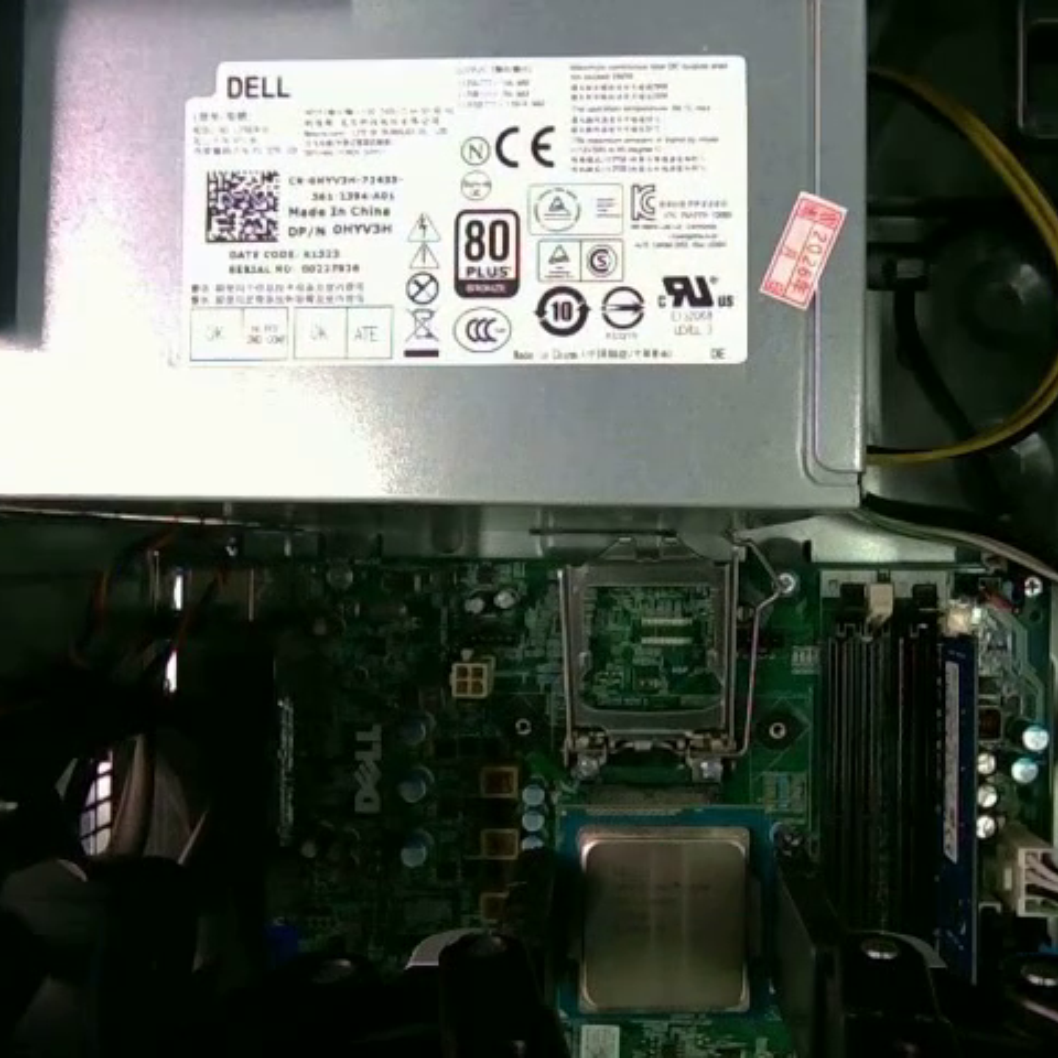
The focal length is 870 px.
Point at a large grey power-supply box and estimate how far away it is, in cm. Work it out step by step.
Pixel: (461, 243)
Opposite edges: (16, 254), (862, 254)
Span in the image = 862 - 16 = 846 px
Physical span ≈ 11.7 cm
Depth = focal length * physical span / span in the image = 870 * 11.7 / 846 = 12.0 cm
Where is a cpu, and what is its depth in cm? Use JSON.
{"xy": [664, 915], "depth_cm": 14.9}
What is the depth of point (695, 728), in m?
0.25
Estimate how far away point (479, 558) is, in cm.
26.1
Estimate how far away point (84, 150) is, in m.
0.12
